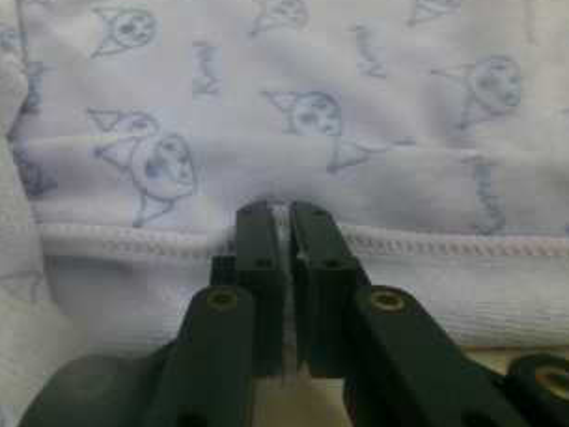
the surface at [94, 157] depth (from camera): 12.1 cm.
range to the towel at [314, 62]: 14.3 cm.
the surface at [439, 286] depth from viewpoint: 10.2 cm.
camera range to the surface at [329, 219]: 9.7 cm.
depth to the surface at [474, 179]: 11.2 cm.
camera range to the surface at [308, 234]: 9.0 cm.
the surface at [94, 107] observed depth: 13.8 cm.
